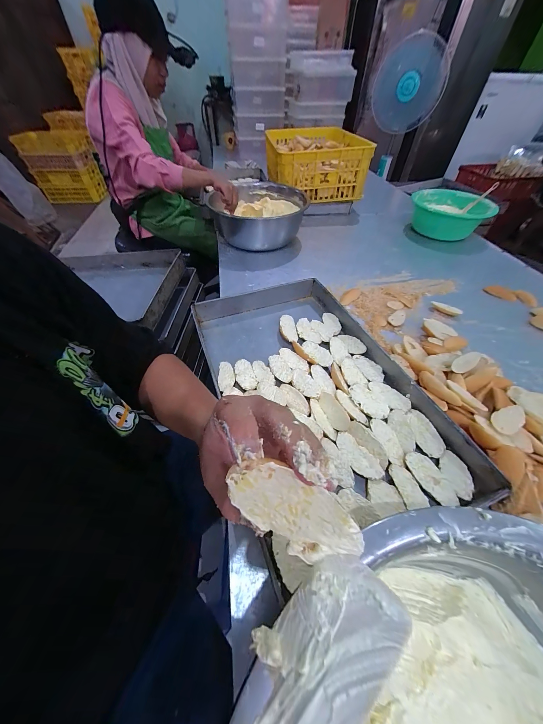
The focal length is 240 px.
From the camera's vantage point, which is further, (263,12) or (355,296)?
(263,12)

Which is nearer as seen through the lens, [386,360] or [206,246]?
[386,360]

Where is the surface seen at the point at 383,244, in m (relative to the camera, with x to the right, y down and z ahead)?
(0.451, -0.475, 0.958)

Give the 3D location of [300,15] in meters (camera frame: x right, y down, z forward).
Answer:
(0.140, -1.675, 1.151)

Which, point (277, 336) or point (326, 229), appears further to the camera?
point (326, 229)

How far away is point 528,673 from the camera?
0.260 meters

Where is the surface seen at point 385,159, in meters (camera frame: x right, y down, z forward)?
(0.809, -1.432, 1.683)

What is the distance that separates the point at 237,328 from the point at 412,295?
54.5 centimetres

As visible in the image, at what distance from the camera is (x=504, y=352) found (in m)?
0.585

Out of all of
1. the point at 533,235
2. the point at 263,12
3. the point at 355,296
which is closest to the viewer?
the point at 355,296

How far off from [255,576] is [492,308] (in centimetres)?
87.8

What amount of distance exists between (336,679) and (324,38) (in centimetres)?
228.8

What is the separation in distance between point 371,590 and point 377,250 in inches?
40.76

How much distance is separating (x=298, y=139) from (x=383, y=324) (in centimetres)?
123.1

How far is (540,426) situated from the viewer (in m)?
0.416

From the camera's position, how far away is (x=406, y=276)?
0.806m

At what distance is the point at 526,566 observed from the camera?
0.239m

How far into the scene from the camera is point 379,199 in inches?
48.78

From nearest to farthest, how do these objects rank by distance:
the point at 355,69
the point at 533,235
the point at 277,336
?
the point at 277,336 → the point at 355,69 → the point at 533,235

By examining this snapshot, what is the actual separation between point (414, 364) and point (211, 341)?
0.474 metres

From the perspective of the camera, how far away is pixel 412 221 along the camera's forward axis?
3.376 ft

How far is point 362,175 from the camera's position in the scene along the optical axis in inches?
40.07

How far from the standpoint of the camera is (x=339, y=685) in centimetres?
10.9
